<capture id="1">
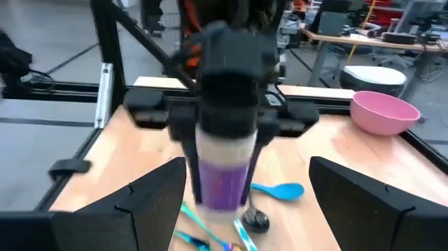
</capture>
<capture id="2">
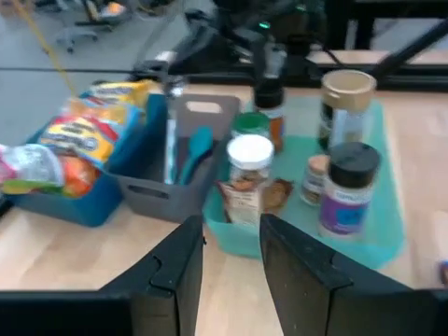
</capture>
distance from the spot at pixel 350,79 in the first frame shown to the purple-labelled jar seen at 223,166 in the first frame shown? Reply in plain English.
It's about 1.90 meters.

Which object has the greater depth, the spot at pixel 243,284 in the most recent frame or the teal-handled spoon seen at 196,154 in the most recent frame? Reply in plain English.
The teal-handled spoon seen at 196,154 in the most recent frame is further away.

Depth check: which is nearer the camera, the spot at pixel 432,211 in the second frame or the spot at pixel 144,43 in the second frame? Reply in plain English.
The spot at pixel 432,211 in the second frame is closer to the camera.

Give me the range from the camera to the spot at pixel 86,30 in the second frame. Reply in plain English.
It's 3.95 meters away.

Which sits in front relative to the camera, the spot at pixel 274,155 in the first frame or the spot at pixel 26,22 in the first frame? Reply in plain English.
the spot at pixel 274,155 in the first frame

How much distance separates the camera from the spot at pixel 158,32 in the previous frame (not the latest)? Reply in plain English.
3.50 meters, roughly.

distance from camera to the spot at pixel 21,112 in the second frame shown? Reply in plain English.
2.55 meters from the camera.

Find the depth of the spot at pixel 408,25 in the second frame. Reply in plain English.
Estimated at 0.79 meters.

